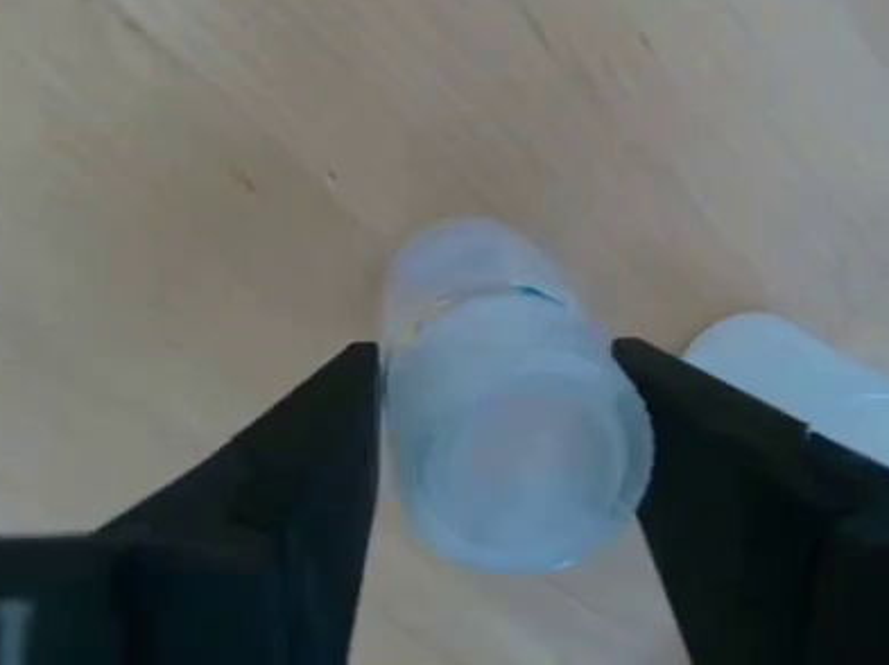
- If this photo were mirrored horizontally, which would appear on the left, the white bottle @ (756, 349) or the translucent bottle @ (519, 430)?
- The white bottle
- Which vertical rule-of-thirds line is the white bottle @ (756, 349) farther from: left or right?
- Left
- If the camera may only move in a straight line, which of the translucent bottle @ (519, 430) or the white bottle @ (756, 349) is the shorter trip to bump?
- The translucent bottle
